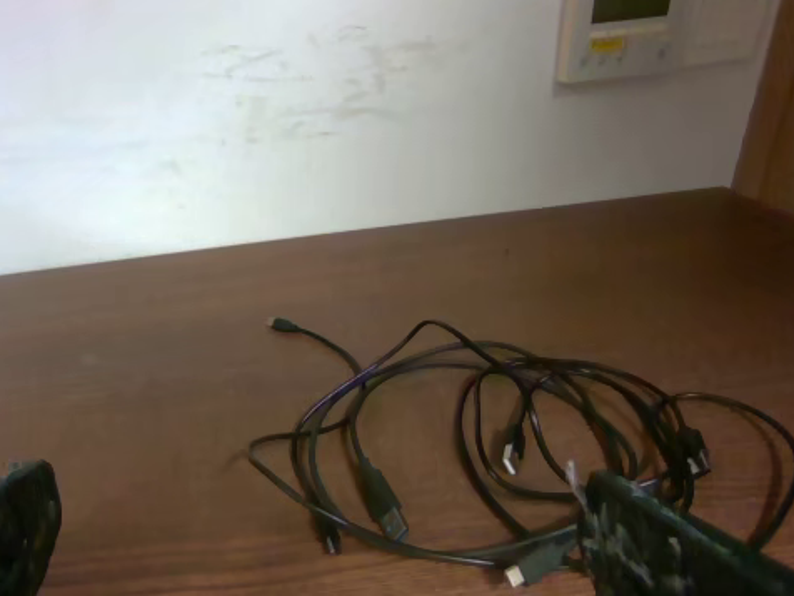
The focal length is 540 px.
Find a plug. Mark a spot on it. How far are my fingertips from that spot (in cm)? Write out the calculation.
Where the fingertips would meet: at (322, 492), depth ≈ 9.5 cm
Plug: at (379, 496), depth ≈ 28.9 cm
Forward = object depth − fingertip depth = 28.9 − 9.5 = 19.4 cm
Right of the fingertips ≈ 3.0 cm
Down from the fingertips ≈ 7.4 cm
Straight-line distance = √(forward² + right² + down²) = √(19.4² + 3.0² + 7.4²) = 21.0 cm
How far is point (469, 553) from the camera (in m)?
0.263
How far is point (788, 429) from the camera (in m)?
0.313
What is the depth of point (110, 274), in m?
0.586
